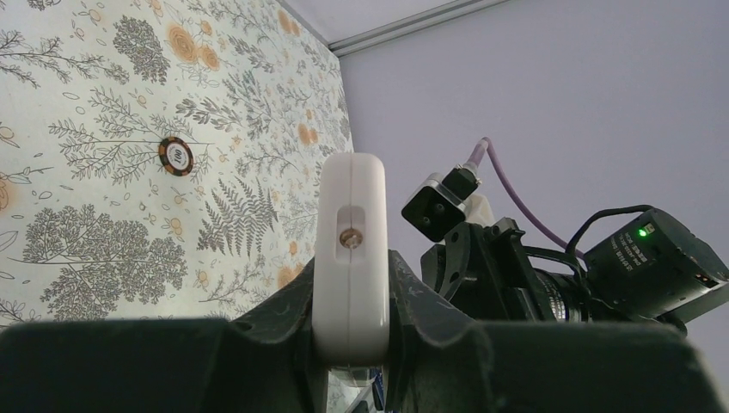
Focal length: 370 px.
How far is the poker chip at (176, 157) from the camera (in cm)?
35.2
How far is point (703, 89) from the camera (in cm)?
67.2
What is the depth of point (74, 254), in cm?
26.1
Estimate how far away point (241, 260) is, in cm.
43.0
